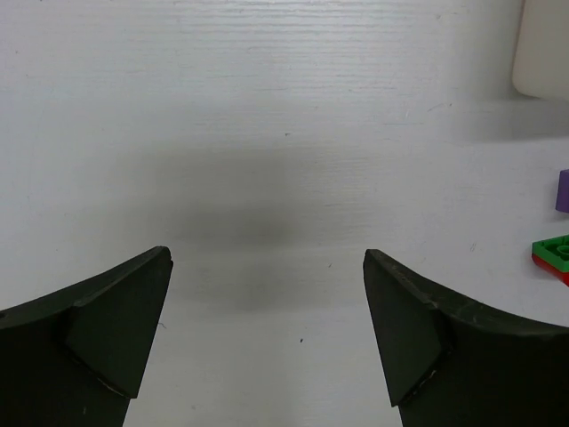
From the lens, the purple brick is about 26.3 centimetres away.
To reach the purple brick, the hand has to go right.
